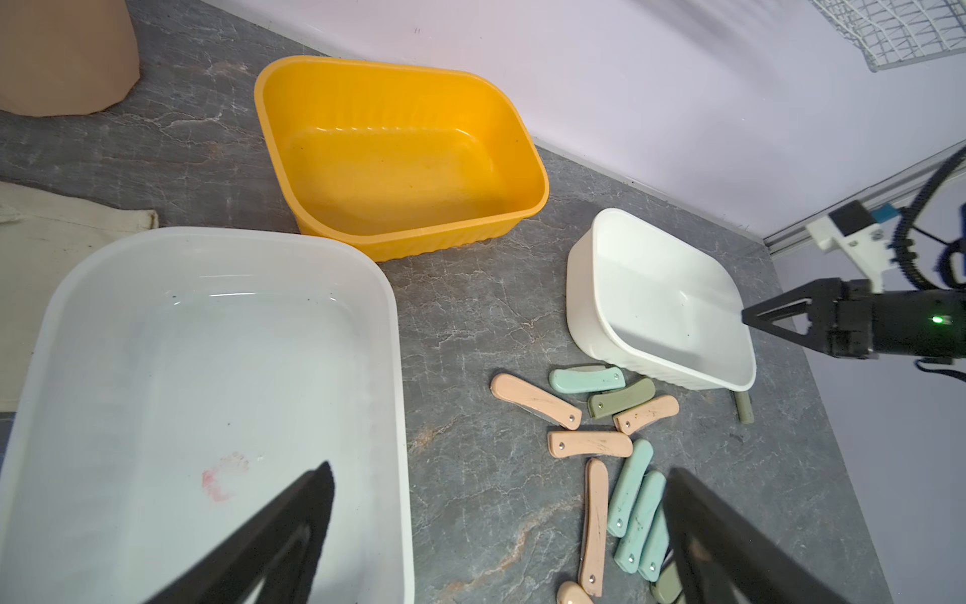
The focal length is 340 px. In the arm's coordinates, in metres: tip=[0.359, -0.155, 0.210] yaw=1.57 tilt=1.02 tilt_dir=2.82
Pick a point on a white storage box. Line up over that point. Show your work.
White storage box: at (655, 307)
Where the gripper would land: (374, 485)
Gap right in the picture ≈ 0.345 m
Gap up in the picture ≈ 0.199 m
Picture right, in the arm's axes = (cos(yaw), sin(yaw)) = (cos(1.57), sin(1.57)) = (0.001, 1.000)
Picture up, in the arm's axes = (-sin(yaw), cos(yaw)) = (-1.000, 0.001)
Move = gap right × picture right + gap up × picture up = 0.345 × (0.001, 1.000) + 0.199 × (-1.000, 0.001) = (-0.199, 0.345) m
Target = tip + move = (0.359, -0.155) + (-0.199, 0.345) = (0.160, 0.190) m
Distance to move = √((-0.199)² + 0.345²) = 0.398 m
Lined up before the move (within 0.02 m)? 0.398 ≥ 0.02, so no
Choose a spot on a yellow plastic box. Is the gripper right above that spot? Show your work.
Yellow plastic box: at (407, 162)
Where the gripper would land: (374, 485)
Gap right in the picture ≈ -0.006 m (as if seen from straight overhead; perspective puts the point's pixel right of the landing spot)
Gap up in the picture ≈ 0.288 m
Picture right, in the arm's axes = (cos(yaw), sin(yaw)) = (cos(1.57), sin(1.57)) = (0.001, 1.000)
Picture up, in the arm's axes = (-sin(yaw), cos(yaw)) = (-1.000, 0.001)
Move = gap right × picture right + gap up × picture up = -0.006 × (0.001, 1.000) + 0.288 × (-1.000, 0.001) = (-0.288, -0.006) m
Target = tip + move = (0.359, -0.155) + (-0.288, -0.006) = (0.071, -0.161) m
Distance to move = √((-0.288)² + (-0.006)²) = 0.288 m
Lined up (within 0.02 m)? 0.288 ≥ 0.02, so no
